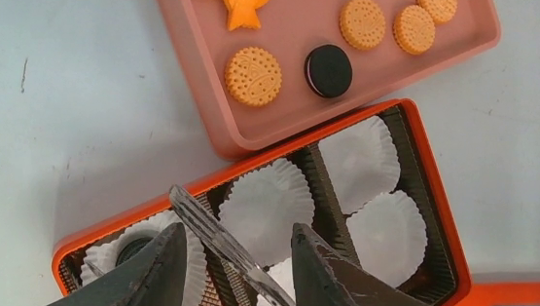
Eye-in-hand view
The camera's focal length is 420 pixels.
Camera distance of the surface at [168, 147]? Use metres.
0.335

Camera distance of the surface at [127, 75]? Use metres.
0.326

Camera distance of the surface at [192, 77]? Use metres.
0.338

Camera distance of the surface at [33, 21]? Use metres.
0.297

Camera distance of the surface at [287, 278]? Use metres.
0.358

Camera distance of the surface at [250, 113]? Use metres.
0.351

